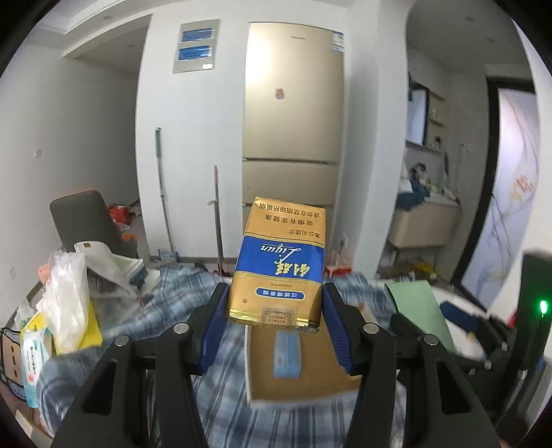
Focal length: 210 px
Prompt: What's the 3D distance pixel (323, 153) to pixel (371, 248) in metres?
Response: 0.80

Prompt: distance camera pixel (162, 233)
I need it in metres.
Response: 1.67

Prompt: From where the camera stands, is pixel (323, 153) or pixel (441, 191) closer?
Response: pixel (323, 153)

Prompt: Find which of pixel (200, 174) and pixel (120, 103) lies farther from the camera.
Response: pixel (120, 103)

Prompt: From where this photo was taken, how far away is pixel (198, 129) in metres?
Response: 1.37

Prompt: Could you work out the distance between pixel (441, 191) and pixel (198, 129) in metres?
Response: 2.19

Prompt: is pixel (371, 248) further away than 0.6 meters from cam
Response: Yes.

